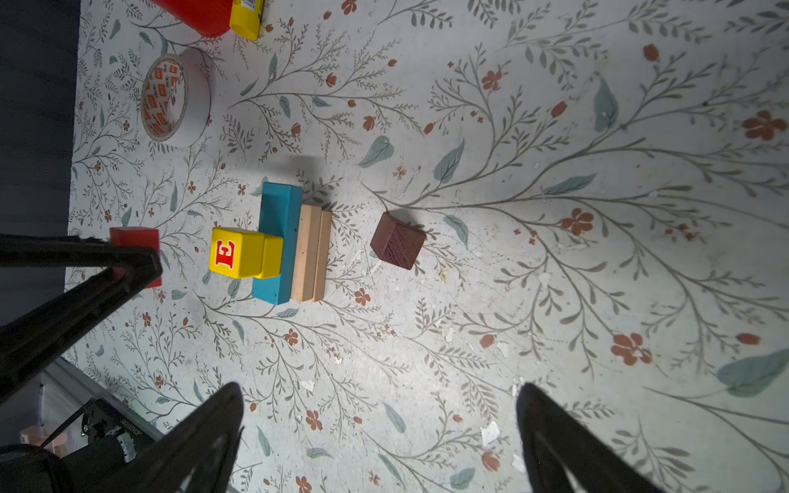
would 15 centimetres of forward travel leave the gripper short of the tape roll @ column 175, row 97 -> yes
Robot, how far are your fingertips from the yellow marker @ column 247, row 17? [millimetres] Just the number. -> 328
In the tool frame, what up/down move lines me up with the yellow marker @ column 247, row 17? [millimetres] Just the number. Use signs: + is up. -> 148
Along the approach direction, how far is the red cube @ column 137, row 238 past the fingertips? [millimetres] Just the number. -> 75
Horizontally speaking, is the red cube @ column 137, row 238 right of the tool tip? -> no
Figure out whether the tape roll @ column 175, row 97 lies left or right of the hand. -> left
